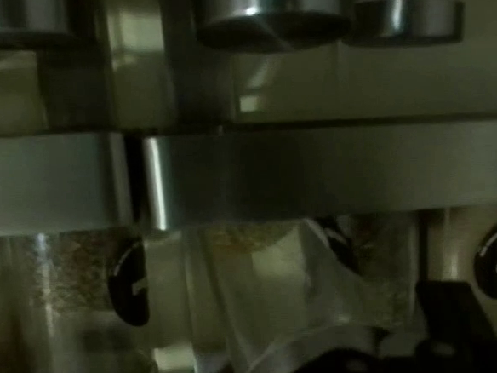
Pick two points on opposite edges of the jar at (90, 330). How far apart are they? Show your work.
Real size ≈ 4.0 cm
Edges: (24, 337), (148, 325)
Apparent size = √((148 - 24)² + (337 - 325)²) = 125 px
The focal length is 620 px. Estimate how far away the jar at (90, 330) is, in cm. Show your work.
Depth = focal length × real size / apparent size = 620 × 4.0 / 125 = 19.8 cm
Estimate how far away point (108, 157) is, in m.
0.16
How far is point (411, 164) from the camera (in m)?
0.18
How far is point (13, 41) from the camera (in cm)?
16.9
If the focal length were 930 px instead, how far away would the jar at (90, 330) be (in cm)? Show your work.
Depth = focal length × real size / apparent size = 930 × 4.0 / 125 = 29.8 cm
